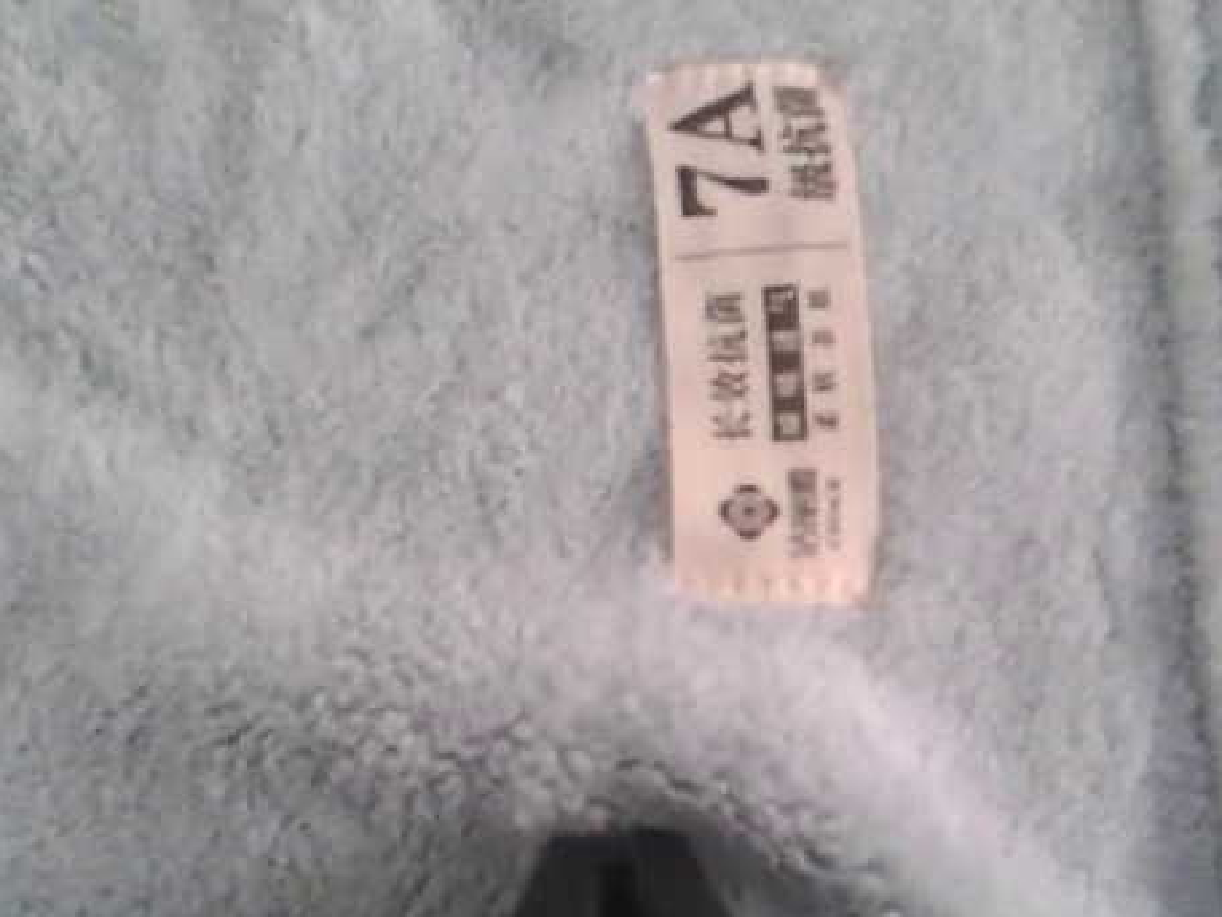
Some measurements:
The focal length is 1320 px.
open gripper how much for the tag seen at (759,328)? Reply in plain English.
19 mm or so.
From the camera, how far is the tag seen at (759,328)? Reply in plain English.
Roughly 119 mm.
